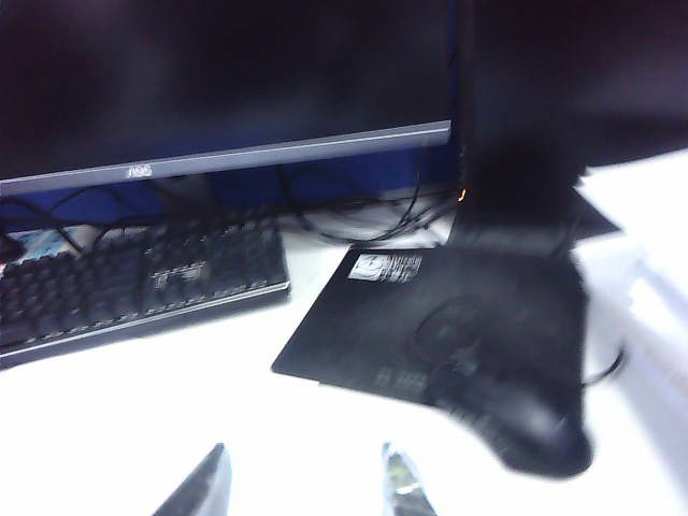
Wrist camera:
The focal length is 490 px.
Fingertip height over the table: 22.9 centimeters
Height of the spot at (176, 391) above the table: 0.0 centimeters
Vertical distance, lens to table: 31.2 centimeters
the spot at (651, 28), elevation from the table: 21.1 centimeters
